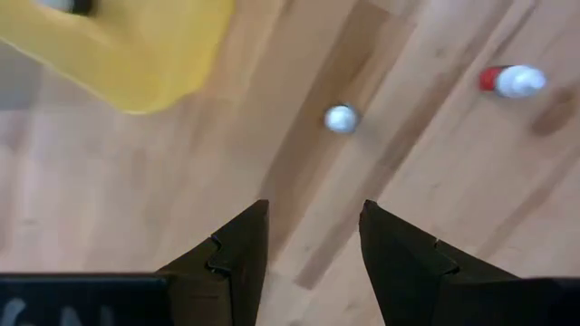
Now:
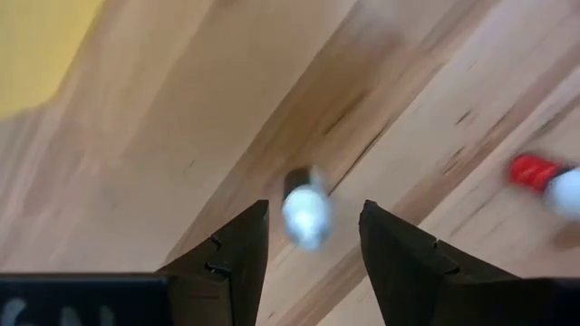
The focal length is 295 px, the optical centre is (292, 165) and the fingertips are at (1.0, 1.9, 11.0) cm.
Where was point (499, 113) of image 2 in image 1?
[466, 44]
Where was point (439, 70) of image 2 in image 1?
[415, 27]
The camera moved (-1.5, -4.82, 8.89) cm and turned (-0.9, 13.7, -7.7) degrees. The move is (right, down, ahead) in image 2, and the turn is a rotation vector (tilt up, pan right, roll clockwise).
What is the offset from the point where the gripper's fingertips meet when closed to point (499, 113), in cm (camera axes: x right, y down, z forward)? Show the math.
Match in image 1: (466, 44)
Lens distortion: small
Without the rotation = (466, 44) rotated by (0.9, -13.7, 7.7) degrees = (395, 69)
Shift in x = 395 - 499 = -104 px
Pixels from centre = 395 - 292 = 103 px
Depth = (focal length * move right - pixels from centre * move ahead) / shift = (295 * (-1.5) - 103 * 8.89) / (-104) = (-442.5 - 915.67) / (-104) = -1358.17 / (-104) = 13.1 cm
Right of the camera = (x - centre x) * depth / focal length = (499 - 292) * 13.1 / 295 = 9.2 cm
Down from the camera = (y - centre y) * depth / focal length = (113 - 165) * 13.1 / 295 = -2.3 cm
From the fingertips = (right, down, depth) - fingertips = (9.2, -2.3, 13.1) - (1.0, 1.9, 11.0) = (8.2, -4.2, 2.1) cm
Between the fingers? no
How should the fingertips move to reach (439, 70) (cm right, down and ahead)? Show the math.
Match in image 1: (415, 27)
Lens distortion: small
Without the rotation = (415, 27) rotated by (0.9, -13.7, 7.7) degrees = (355, 44)
Shift in x = 355 - 439 = -84 px
Pixels from centre = 355 - 292 = 63 px
Depth = (focal length * move right - pixels from centre * move ahead) / shift = (295 * (-1.5) - 63 * 8.89) / (-84) = (-442.5 - 560.07) / (-84) = -1002.57 / (-84) = 11.9 cm
Right of the camera = (x - centre x) * depth / focal length = (439 - 292) * 11.9 / 295 = 5.9 cm
Down from the camera = (y - centre y) * depth / focal length = (70 - 165) * 11.9 / 295 = -3.8 cm
From the fingertips = (right, down, depth) - fingertips = (5.9, -3.8, 11.9) - (1.0, 1.9, 11.0) = (4.9, -5.7, 0.9) cm
Between the fingers? no
